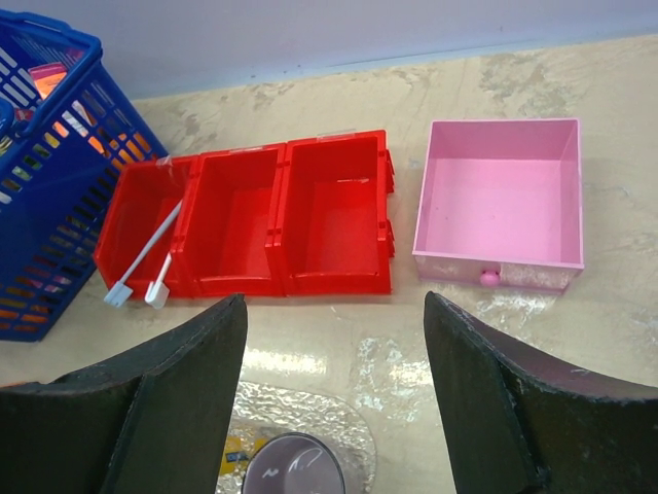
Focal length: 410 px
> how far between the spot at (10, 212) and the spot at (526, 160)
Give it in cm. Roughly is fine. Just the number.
60
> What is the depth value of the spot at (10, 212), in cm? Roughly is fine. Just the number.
45
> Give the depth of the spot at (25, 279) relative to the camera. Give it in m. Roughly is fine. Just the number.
0.50
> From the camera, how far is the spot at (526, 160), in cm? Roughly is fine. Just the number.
48
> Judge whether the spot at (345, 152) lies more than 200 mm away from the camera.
yes
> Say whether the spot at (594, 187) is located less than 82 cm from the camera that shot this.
yes
